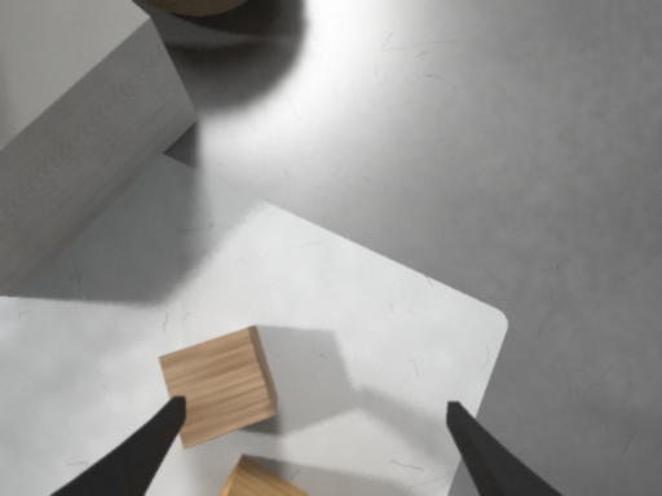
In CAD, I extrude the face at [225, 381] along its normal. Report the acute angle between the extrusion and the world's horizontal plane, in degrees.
90 deg
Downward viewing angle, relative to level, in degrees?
80 deg
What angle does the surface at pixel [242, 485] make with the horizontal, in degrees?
90 deg
